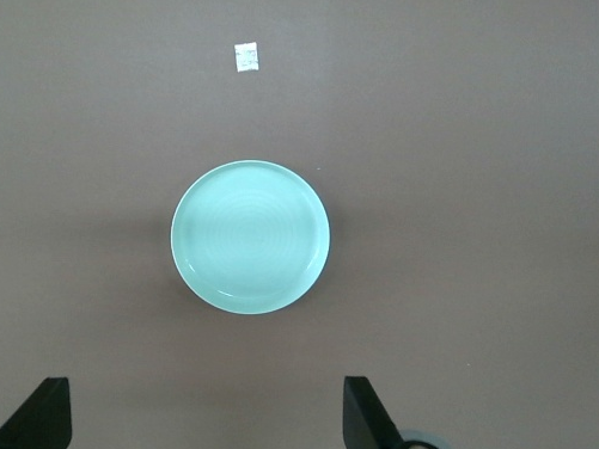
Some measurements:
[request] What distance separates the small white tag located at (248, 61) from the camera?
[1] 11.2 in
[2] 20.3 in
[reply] [2] 20.3 in
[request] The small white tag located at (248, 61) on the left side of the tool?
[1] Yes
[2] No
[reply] [2] No
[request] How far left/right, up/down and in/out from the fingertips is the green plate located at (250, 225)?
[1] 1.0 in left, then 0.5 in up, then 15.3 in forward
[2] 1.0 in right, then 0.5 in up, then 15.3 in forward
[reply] [2] 1.0 in right, then 0.5 in up, then 15.3 in forward
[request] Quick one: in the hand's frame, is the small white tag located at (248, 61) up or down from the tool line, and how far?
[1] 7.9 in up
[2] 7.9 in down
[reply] [1] 7.9 in up
